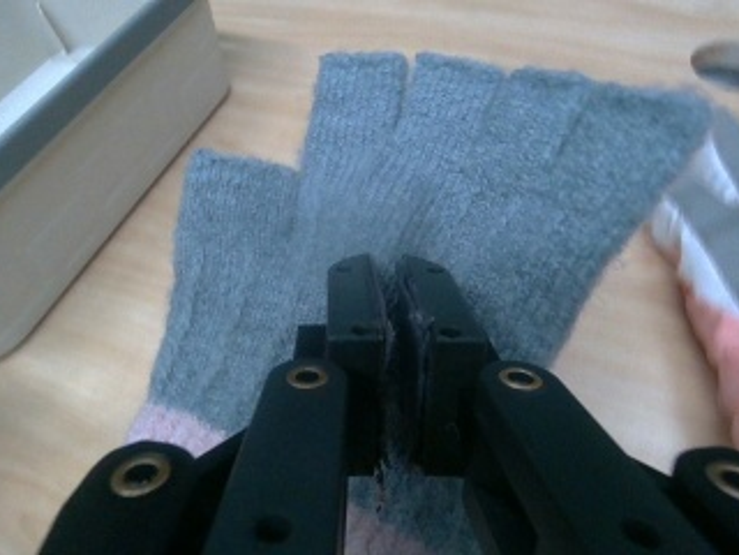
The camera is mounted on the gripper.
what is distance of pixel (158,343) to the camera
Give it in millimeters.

241

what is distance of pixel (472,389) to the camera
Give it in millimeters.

77

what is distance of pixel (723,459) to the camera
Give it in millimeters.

59

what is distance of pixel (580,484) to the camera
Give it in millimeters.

53

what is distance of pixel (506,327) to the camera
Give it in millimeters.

107

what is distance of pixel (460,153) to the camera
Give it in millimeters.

130

